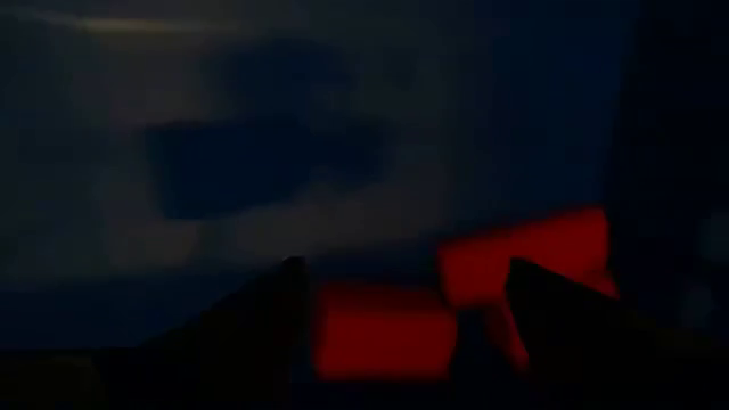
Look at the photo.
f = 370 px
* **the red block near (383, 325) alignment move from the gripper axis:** left: 0.1in, then down: 2.0in
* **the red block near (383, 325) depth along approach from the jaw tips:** 1.6in
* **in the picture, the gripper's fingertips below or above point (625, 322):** above
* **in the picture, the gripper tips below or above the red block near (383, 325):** above
